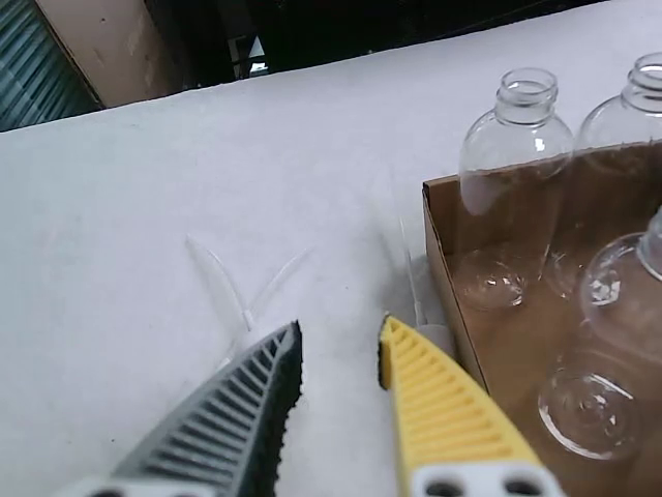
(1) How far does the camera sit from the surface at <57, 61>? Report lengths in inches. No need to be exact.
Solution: 33
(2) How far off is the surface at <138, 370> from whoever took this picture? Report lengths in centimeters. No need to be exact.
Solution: 25
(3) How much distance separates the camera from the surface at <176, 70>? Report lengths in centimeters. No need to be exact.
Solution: 116
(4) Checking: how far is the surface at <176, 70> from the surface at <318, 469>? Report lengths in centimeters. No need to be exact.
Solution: 116
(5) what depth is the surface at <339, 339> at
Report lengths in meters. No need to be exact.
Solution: 0.24
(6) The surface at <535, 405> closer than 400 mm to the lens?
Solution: yes
